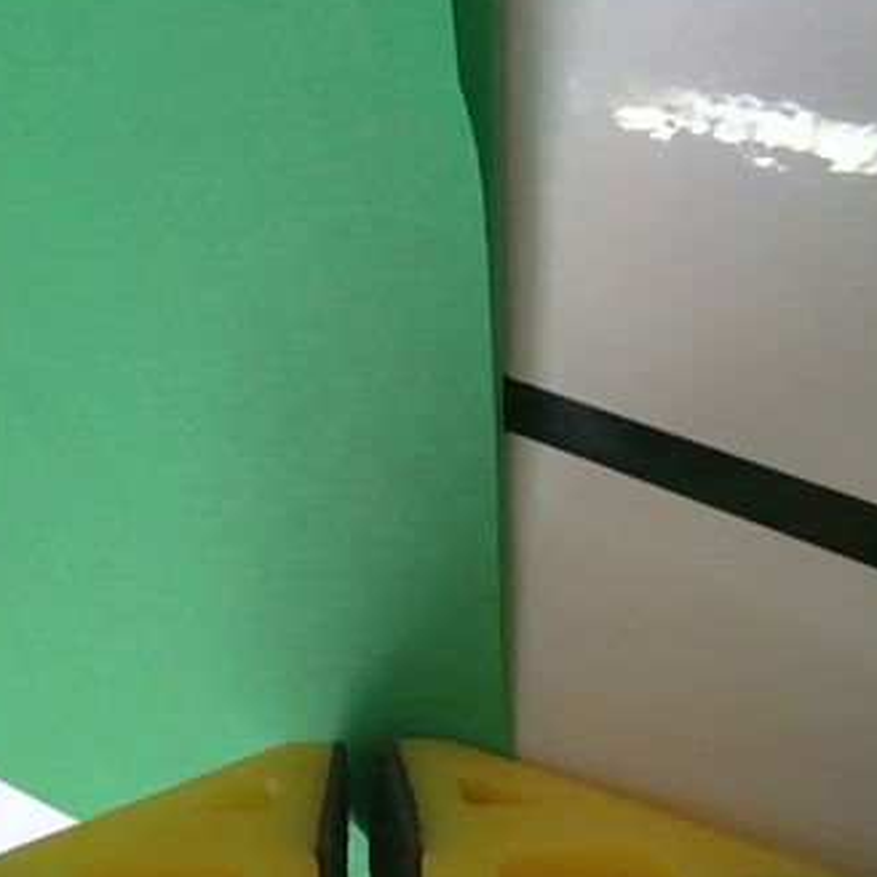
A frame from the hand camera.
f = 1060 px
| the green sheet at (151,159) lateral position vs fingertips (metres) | left by 0.02 |
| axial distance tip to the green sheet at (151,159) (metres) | 0.02 |
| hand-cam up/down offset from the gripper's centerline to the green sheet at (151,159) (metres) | up by 0.05 |
